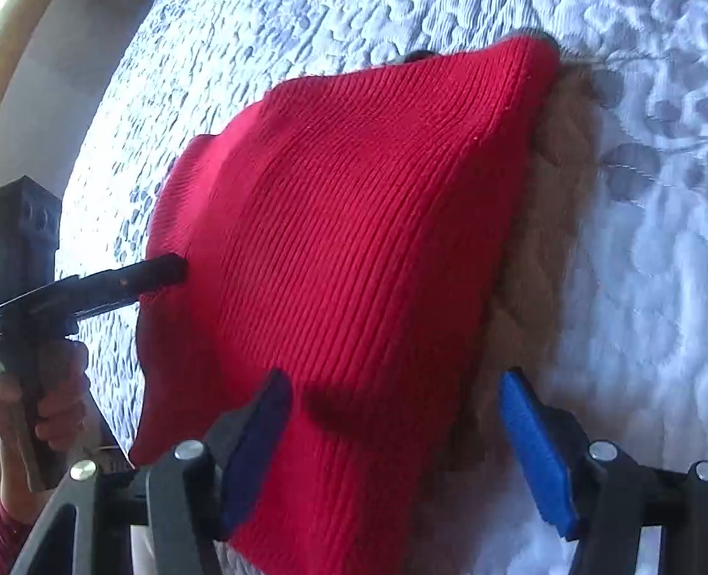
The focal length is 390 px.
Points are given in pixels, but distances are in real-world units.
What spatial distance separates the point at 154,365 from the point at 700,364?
259 millimetres

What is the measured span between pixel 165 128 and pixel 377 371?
1.265 feet

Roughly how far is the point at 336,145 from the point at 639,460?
16.8cm

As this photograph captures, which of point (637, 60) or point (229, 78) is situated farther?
point (229, 78)

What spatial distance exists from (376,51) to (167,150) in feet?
0.810

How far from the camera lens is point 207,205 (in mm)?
195

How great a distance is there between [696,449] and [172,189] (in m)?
0.313

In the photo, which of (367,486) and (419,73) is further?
(419,73)

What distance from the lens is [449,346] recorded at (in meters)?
0.129

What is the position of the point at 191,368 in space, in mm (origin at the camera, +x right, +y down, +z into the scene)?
(-84, 41, 183)

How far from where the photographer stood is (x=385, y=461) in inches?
4.83

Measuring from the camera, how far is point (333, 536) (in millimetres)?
120

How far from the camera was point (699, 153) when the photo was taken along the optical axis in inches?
3.81

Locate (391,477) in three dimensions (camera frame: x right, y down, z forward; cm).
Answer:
(1.2, 6.6, 12.4)

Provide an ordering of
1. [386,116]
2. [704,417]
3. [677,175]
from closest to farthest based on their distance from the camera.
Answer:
1. [704,417]
2. [677,175]
3. [386,116]

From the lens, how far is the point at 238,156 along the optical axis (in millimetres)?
189

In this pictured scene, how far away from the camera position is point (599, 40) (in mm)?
128

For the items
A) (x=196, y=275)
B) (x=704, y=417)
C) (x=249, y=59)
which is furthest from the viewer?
(x=249, y=59)

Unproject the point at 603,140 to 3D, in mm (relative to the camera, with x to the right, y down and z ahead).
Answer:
(98, -59, 124)

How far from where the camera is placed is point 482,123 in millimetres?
128

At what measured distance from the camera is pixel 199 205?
20.6 centimetres

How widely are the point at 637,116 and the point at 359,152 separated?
117 millimetres
